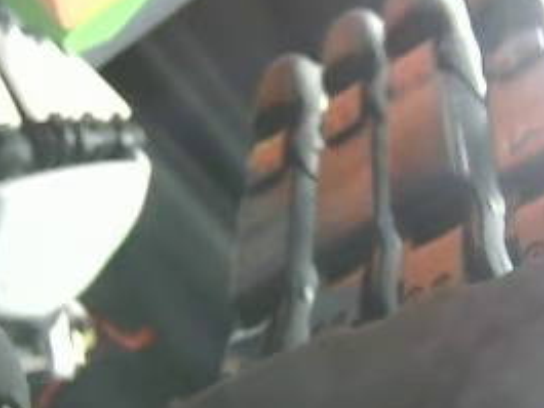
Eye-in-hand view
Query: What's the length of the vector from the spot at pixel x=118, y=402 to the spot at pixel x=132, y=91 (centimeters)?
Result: roughly 40.9 centimeters
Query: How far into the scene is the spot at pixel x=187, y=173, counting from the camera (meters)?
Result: It's 0.905 meters away.
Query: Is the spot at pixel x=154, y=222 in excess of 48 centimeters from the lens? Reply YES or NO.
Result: YES
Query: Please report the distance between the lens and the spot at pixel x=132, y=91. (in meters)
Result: The camera is 0.887 meters from the spot at pixel x=132, y=91.
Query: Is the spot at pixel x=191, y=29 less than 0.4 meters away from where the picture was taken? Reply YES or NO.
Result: NO
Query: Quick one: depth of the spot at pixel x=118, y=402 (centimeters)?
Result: 90.2 centimeters from the camera.
